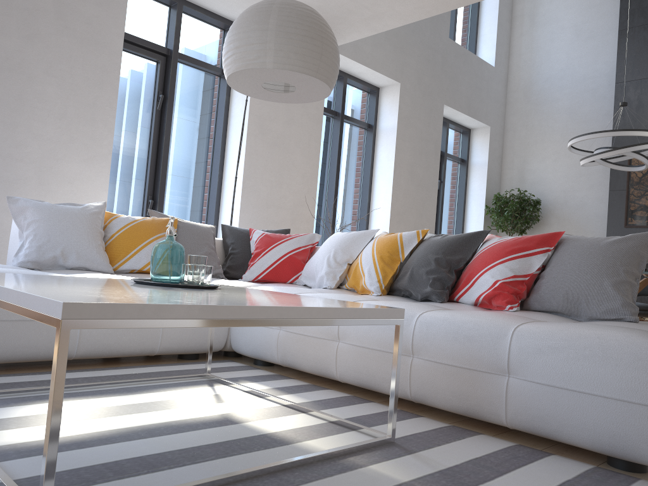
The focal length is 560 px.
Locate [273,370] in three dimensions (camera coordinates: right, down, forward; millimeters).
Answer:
(-266, 675, 2972)

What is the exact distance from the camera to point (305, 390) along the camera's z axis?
2490 millimetres

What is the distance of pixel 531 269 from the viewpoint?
2663mm

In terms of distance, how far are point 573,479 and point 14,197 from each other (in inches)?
122

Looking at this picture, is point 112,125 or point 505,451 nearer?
point 505,451

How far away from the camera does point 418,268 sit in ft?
9.90

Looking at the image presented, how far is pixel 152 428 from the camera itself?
5.74 feet

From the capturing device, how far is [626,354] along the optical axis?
5.61 feet

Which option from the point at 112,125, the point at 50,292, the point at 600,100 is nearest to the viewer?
the point at 50,292

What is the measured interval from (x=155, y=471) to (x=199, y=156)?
453cm

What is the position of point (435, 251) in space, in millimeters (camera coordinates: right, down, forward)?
(598, 46, 3007)

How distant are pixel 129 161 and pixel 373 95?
3517 mm

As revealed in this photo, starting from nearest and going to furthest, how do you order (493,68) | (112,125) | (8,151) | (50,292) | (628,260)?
(50,292), (628,260), (8,151), (112,125), (493,68)

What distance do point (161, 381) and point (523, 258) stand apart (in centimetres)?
175

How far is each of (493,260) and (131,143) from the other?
364cm

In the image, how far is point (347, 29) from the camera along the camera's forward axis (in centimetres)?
568

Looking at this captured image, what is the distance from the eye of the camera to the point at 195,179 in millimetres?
5593

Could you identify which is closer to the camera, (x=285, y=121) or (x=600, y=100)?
(x=285, y=121)

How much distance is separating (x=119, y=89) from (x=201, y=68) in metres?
0.90

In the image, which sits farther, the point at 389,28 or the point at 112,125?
the point at 389,28

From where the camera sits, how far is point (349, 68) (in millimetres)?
6743

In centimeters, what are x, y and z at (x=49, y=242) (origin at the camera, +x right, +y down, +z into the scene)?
(-150, -1, 307)

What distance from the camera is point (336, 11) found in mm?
5311
